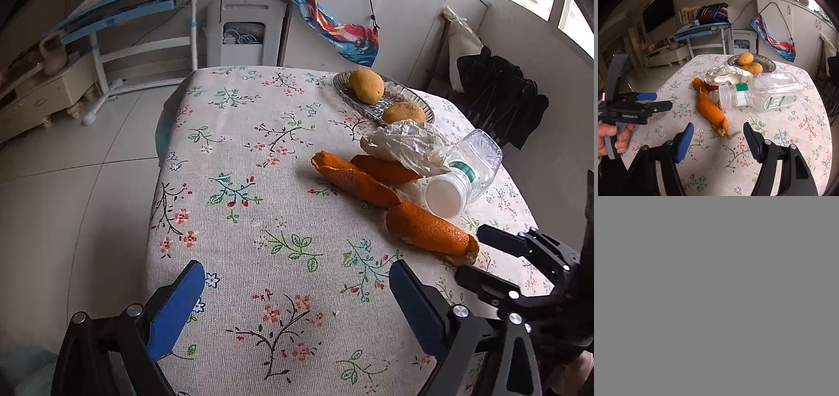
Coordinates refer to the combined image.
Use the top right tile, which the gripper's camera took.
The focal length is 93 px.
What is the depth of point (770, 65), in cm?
24.2
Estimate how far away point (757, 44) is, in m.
0.905
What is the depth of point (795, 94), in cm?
11.2
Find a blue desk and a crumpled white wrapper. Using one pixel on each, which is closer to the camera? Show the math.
Blue desk: pixel (703, 30), depth ≈ 81.0 cm
Crumpled white wrapper: pixel (727, 74), depth ≈ 15.3 cm
Depths: 15.3 < 81.0
Closer: crumpled white wrapper
